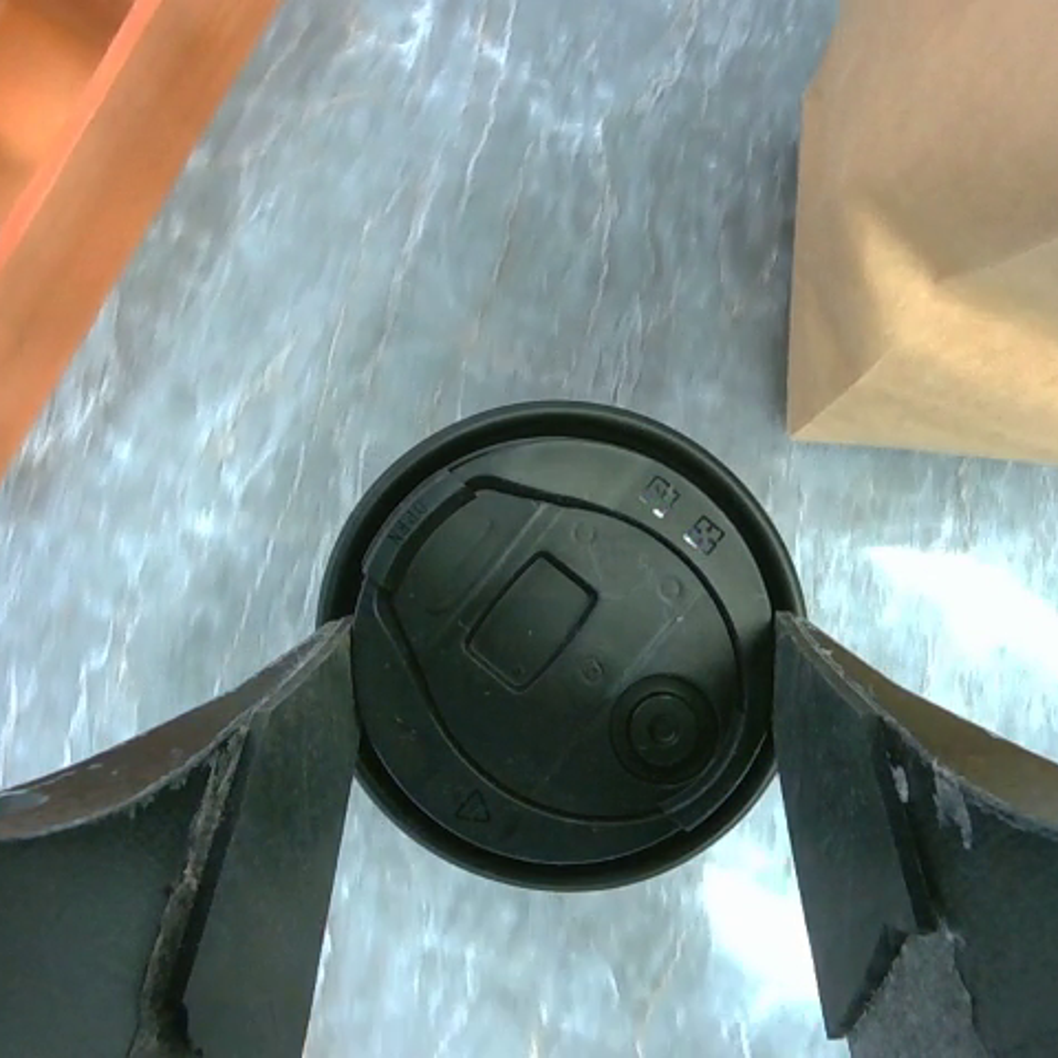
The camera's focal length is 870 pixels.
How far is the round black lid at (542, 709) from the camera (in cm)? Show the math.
Actual size ≈ 8.4 cm
Opposite edges: (512, 882), (595, 407)
Size in pixels = √((595 − 512)² + (882 − 407)²) = 482 px
Distance = focal length × actual size ÷ size in pixels = 870 × 8.4 ÷ 482 = 15.2 cm
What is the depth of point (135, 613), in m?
0.294
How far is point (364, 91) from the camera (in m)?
0.304
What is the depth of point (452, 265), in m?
0.299
